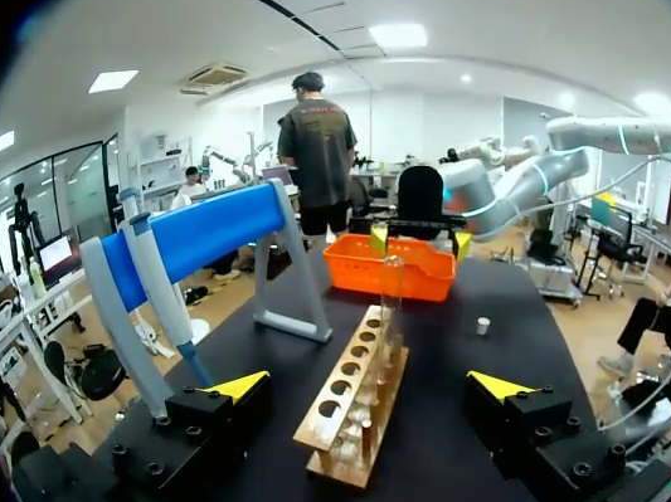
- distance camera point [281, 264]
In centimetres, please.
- That's 261.8 centimetres.
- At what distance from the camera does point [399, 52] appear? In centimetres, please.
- 291.6 centimetres from the camera.
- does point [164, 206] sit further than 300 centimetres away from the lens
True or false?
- true
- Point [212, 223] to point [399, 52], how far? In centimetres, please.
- They're about 395.5 centimetres apart.
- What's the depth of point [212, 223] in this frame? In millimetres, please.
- It's 282 millimetres away.
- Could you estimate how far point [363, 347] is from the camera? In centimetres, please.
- It's about 30.9 centimetres away.
